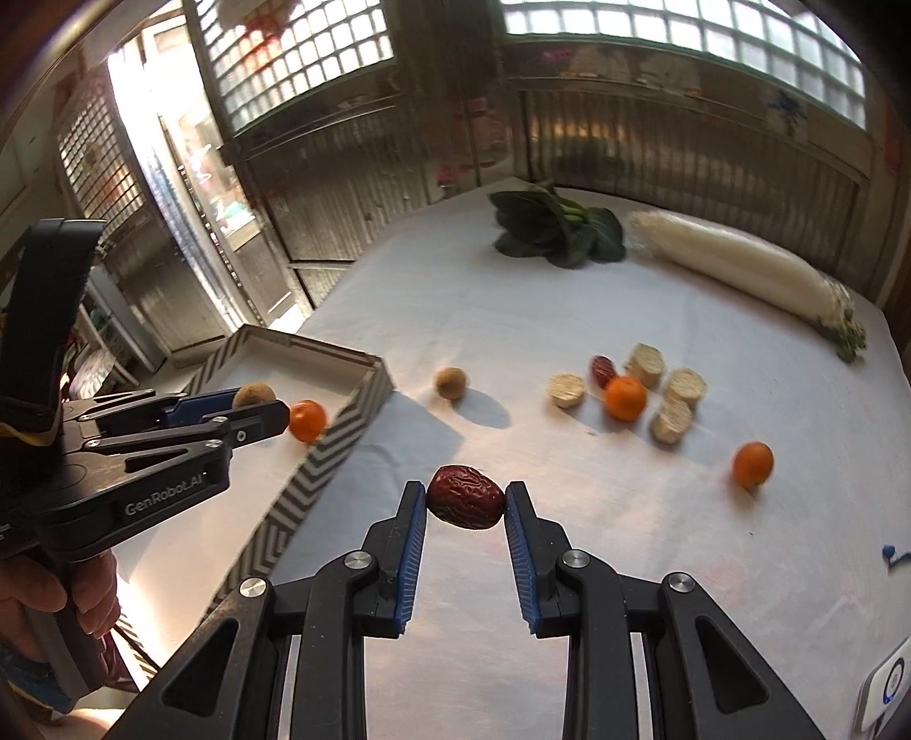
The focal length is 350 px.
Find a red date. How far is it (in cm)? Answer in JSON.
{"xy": [463, 497], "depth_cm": 11.4}
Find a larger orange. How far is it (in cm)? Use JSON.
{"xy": [754, 461], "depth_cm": 16.7}
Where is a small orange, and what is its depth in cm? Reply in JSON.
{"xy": [624, 394], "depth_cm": 22.3}
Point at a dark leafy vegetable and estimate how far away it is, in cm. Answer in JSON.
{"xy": [545, 224], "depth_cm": 38.0}
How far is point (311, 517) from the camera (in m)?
0.230
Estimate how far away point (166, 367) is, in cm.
194.6
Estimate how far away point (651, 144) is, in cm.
37.5
